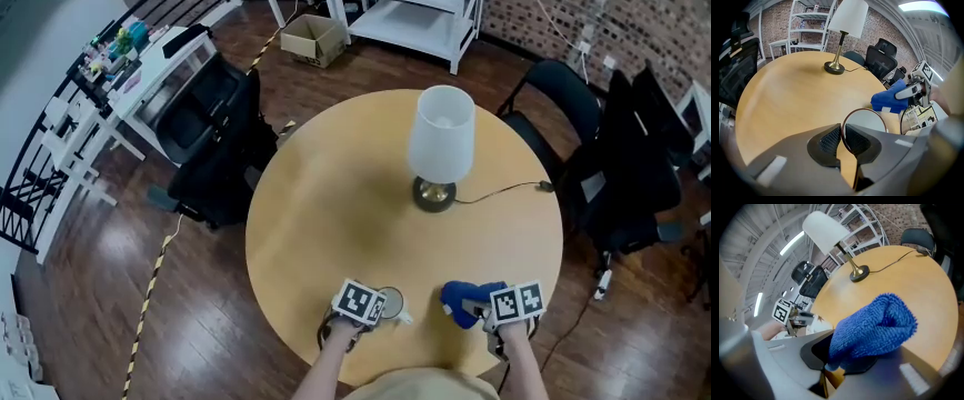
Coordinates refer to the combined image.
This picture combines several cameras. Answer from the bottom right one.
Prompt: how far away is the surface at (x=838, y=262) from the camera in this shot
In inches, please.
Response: Somewhere near 130.4 inches.

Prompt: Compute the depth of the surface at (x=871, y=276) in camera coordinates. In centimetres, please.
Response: Around 26.2 centimetres.

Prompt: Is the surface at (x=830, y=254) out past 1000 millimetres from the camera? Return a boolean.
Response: true

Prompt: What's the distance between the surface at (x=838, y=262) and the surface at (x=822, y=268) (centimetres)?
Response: The distance is about 319.8 centimetres.

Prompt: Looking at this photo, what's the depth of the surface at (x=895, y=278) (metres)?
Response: Looks like 0.170 metres.

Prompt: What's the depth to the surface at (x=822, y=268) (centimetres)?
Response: 79.7 centimetres, roughly.

